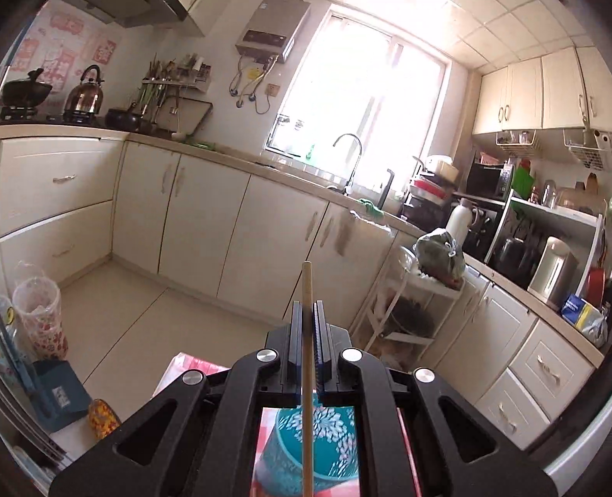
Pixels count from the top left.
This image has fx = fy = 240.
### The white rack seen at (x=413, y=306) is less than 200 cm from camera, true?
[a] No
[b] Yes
[b]

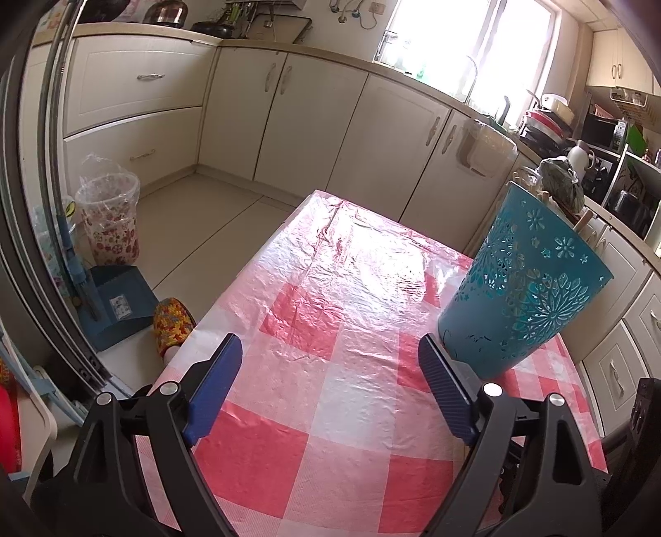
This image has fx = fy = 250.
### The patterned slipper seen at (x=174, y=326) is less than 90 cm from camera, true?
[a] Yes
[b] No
[a]

